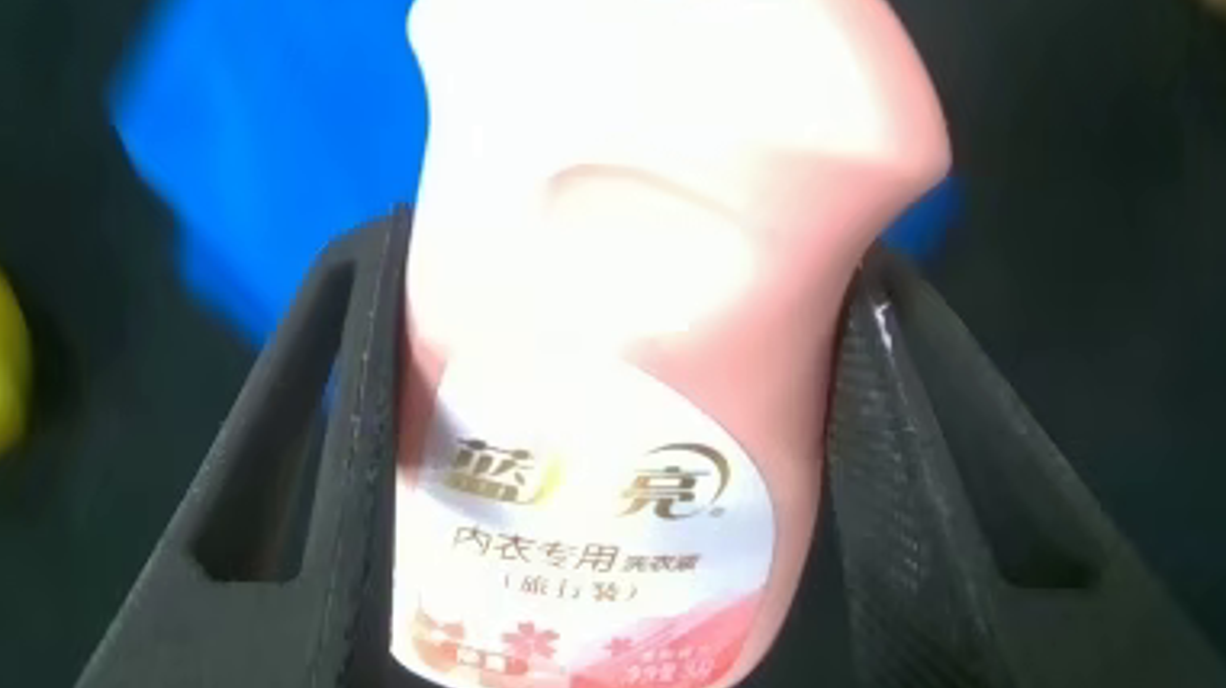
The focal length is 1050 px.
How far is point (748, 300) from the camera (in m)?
0.11
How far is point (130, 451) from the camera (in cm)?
29.1
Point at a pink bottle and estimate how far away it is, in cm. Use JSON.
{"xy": [687, 136], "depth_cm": 9.7}
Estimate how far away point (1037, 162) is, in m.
0.22
